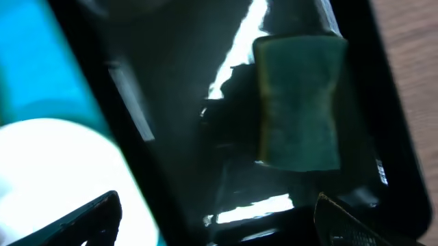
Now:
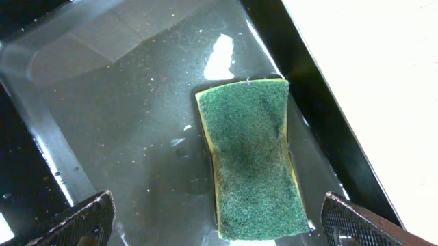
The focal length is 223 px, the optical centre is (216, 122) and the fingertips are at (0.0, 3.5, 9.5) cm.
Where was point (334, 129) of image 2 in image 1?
[378, 86]
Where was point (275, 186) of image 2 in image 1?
[316, 130]
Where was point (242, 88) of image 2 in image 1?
[304, 43]
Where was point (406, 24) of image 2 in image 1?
out of view
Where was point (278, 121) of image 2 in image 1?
[330, 76]
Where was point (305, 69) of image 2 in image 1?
[366, 32]
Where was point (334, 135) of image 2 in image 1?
[376, 92]
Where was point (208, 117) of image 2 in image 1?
[270, 66]
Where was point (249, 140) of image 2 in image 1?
[301, 89]
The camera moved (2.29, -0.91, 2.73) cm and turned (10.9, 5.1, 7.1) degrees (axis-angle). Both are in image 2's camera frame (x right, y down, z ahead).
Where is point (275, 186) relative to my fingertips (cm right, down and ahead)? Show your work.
Match in image 1: (316, 130)
Lens distortion: small
Corrected for the turn = (316, 130) rotated by (-10.9, -5.1, -7.1) degrees = (298, 161)
Disparity in y = 161 - 186 = -25 px
Pixels from centre = 161 - 122 = 39 px
Depth = (focal length * move down - pixels from centre * move ahead) / disparity = (223 * (-0.91) - 39 * 2.73) / (-25) = (-202.93 - 106.47) / (-25) = -309.4 / (-25) = 12.4 cm
Right of the camera = (x - centre x) * depth / focal length = (275 - 216) * 12.4 / 223 = 3.3 cm
Down from the camera = (y - centre y) * depth / focal length = (186 - 122) * 12.4 / 223 = 3.6 cm
From the fingertips = (right, down, depth) - fingertips = (3.3, 3.6, 12.4) - (0.0, 3.5, 9.5) = (3.3, 0.1, 2.9) cm
Between the fingers? no
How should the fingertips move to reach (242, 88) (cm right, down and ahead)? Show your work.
Match in image 1: (304, 43)
Lens distortion: small
Corrected for the turn = (304, 43) rotated by (-10.9, -5.1, -7.1) degrees = (271, 82)
Disparity in x = 271 - 242 = 29 px
Pixels from centre = 271 - 216 = 55 px
Depth = (focal length * move right - pixels from centre * move ahead) / disparity = (223 * 2.29 - 55 * 2.73) / 29 = (510.67 - 150.15) / 29 = 360.52 / 29 = 12.4 cm
Right of the camera = (x - centre x) * depth / focal length = (242 - 216) * 12.4 / 223 = 1.4 cm
Down from the camera = (y - centre y) * depth / focal length = (88 - 122) * 12.4 / 223 = -1.9 cm
From the fingertips = (right, down, depth) - fingertips = (1.4, -1.9, 12.4) - (0.0, 3.5, 9.5) = (1.4, -5.4, 2.9) cm
Between the fingers? no
